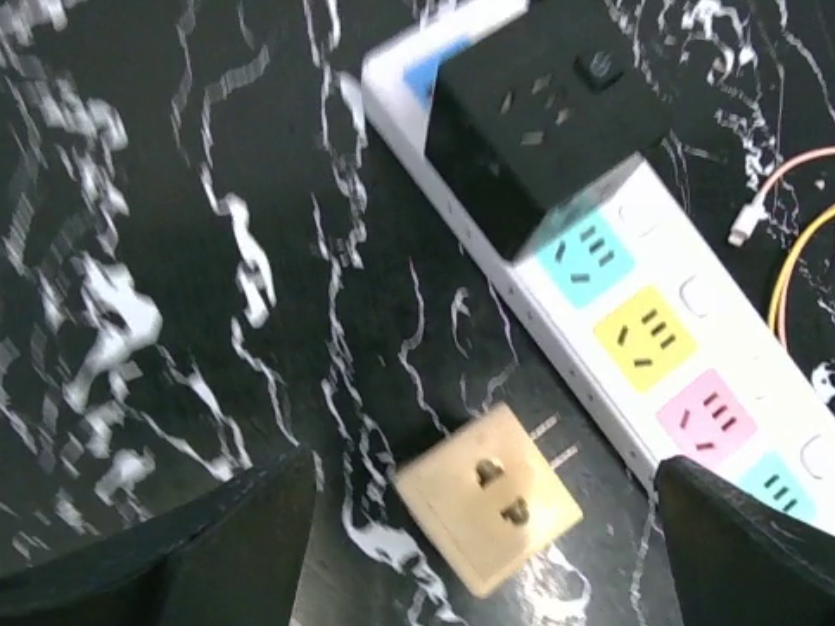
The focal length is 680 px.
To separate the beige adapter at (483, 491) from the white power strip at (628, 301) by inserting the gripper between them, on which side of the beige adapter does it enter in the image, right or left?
right
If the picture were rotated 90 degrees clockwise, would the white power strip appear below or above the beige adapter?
below
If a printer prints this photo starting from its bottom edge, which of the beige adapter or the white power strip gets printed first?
the beige adapter
